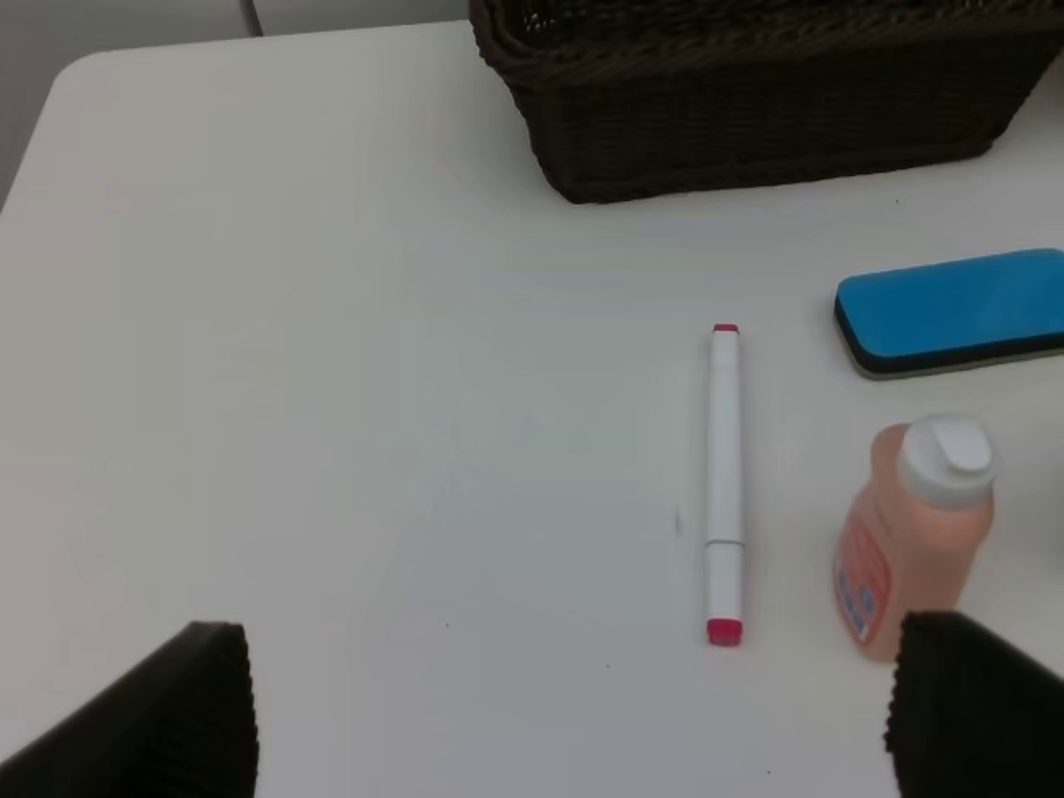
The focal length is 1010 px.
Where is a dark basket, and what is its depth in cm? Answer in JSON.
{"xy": [649, 98], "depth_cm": 45.8}
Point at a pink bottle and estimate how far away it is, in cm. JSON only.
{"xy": [921, 516], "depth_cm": 30.3}
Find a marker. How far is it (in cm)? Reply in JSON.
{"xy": [725, 403], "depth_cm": 43.5}
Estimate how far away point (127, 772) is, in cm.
9.1
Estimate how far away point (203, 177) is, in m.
0.56
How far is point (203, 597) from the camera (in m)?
0.40
